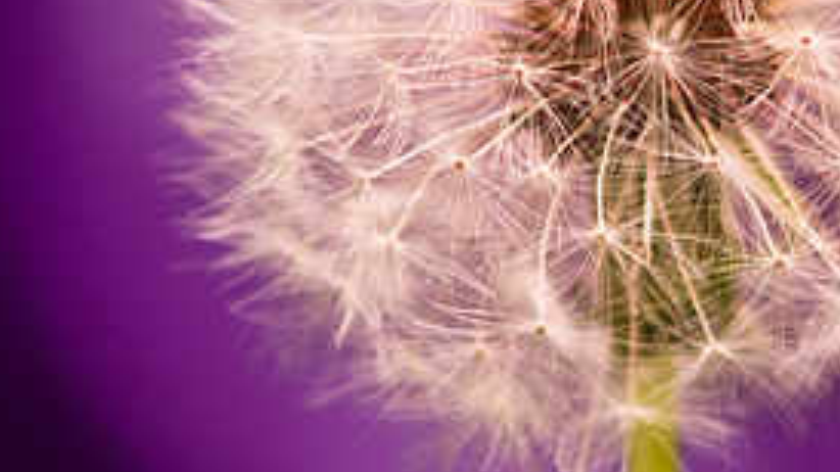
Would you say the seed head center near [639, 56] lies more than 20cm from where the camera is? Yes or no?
No
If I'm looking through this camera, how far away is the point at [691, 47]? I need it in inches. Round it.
4in
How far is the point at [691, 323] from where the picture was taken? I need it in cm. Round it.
9cm
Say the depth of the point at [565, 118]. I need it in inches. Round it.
4in
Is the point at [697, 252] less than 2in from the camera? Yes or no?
No
